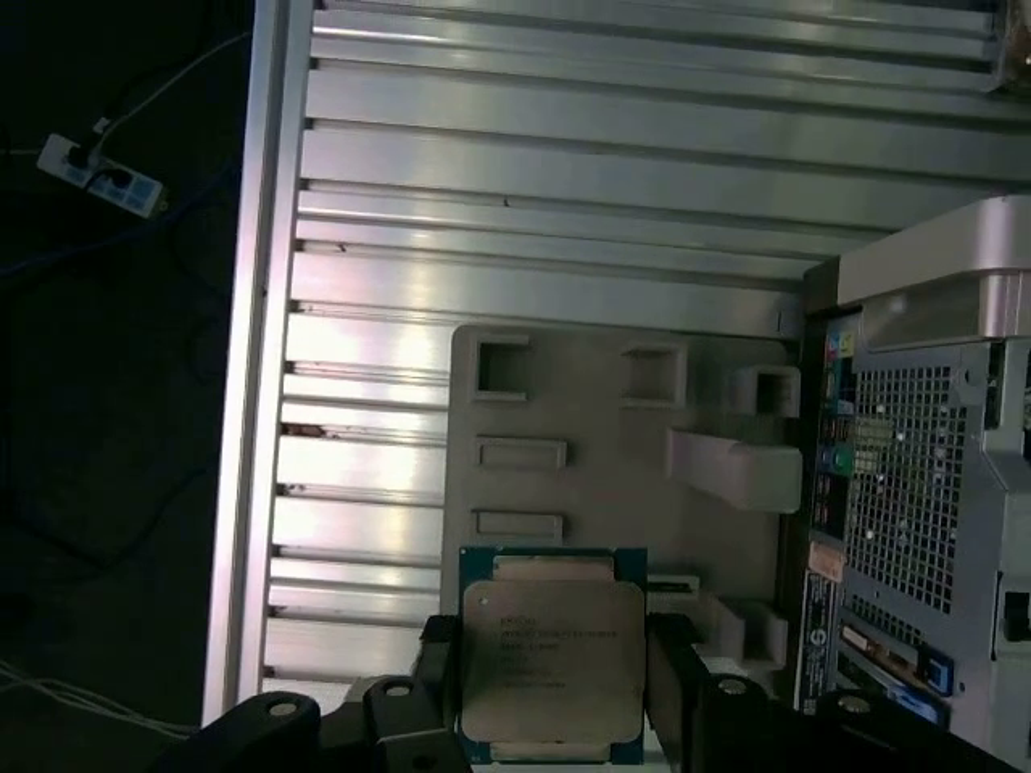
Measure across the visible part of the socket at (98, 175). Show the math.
Actual span ≈ 24.8 cm
Edges: (43, 149), (161, 205)
Span in pixels = √((161 − 43)² + (205 − 149)²) = 131 px
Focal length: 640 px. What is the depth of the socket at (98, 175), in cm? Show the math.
Depth = focal length × actual span ÷ span in pixels = 640 × 24.8 ÷ 131 = 121.2 cm
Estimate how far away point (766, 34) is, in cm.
41.9
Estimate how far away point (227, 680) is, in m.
0.408
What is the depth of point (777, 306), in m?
0.418
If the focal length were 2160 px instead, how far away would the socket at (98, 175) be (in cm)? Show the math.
Depth = focal length × actual span ÷ span in pixels = 2160 × 24.8 ÷ 131 = 408.9 cm
